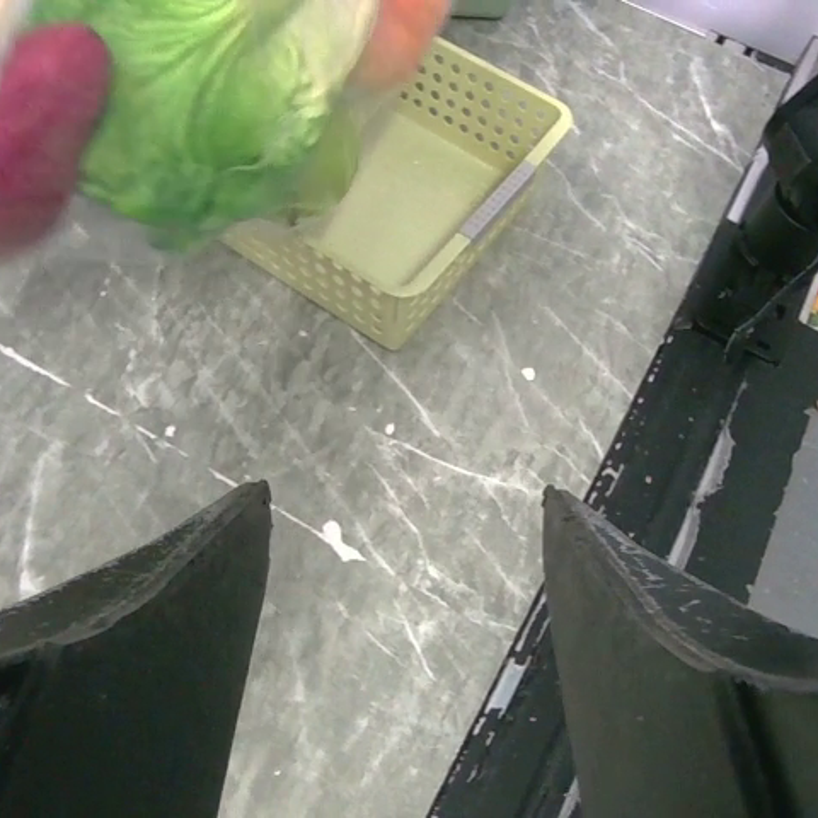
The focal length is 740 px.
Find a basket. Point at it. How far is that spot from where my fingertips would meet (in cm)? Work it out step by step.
Where the fingertips would meet: at (405, 500), depth ≈ 14.9 cm
Basket: at (471, 135), depth ≈ 58.9 cm
Forward = object depth - fingertip depth = 58.9 - 14.9 = 44.0 cm
Right of the fingertips ≈ 3.4 cm
Down from the fingertips ≈ -24.1 cm
Straight-line distance = √(forward² + right² + down²) = √(44.0² + 3.4² + (-24.1)²) = 50.3 cm
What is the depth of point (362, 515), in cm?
46.5
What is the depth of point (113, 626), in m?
0.078
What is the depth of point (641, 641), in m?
0.078
